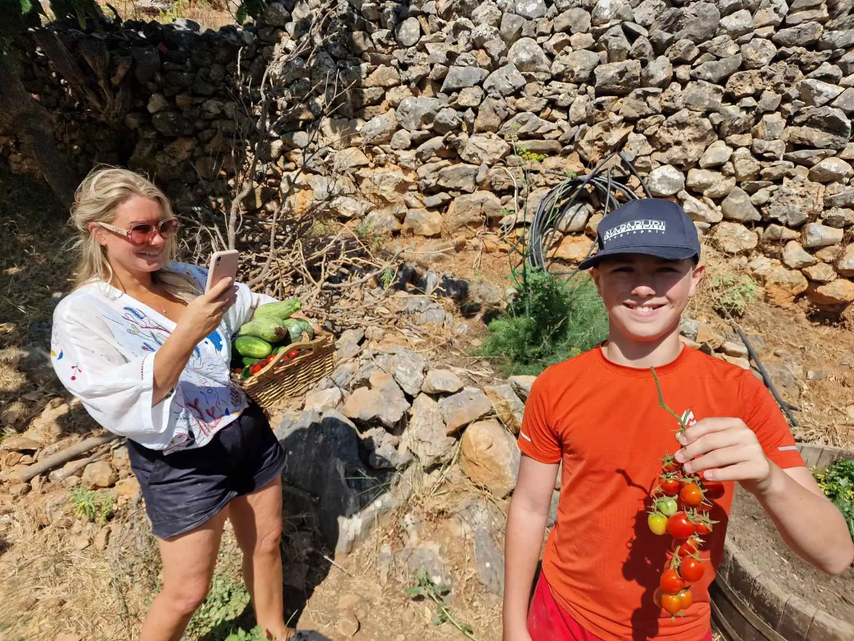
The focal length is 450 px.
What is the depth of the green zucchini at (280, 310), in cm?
219.9
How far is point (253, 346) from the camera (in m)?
2.018
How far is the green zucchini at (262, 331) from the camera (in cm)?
209.8
